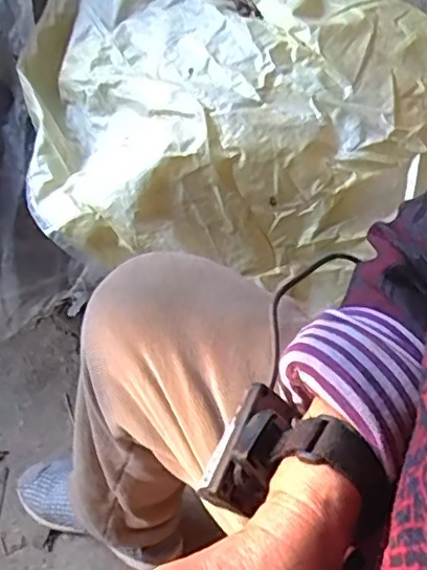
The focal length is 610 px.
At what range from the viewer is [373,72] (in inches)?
24.19

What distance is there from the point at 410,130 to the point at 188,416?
0.366 meters

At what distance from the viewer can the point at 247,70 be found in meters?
0.606

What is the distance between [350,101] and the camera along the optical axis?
60.0 centimetres

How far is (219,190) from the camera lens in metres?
0.601

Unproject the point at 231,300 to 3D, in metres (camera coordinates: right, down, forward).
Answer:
(0.014, 0.012, 0.475)

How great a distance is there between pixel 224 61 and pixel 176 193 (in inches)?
5.78

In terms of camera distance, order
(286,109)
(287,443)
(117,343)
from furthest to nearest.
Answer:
(286,109) > (117,343) > (287,443)

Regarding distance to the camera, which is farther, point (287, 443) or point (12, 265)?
point (12, 265)

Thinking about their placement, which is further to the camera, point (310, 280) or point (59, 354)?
point (59, 354)

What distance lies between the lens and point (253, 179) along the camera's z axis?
59.6 centimetres

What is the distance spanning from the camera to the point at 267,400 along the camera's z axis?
367 mm

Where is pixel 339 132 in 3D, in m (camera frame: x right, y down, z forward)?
(0.125, -0.152, 0.594)

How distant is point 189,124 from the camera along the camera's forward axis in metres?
0.589

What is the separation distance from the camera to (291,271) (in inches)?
25.49

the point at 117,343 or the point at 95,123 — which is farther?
the point at 95,123

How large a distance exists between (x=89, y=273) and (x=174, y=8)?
0.329 metres

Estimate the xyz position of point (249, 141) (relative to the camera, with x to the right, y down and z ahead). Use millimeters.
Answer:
(35, -138, 583)

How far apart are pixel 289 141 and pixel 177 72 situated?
14.2cm

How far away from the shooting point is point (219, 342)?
45.5 cm

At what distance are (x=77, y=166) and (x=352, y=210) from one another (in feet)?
1.036

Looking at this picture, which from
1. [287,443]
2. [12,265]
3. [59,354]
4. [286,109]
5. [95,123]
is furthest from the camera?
[59,354]

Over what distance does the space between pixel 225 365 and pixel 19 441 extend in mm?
589
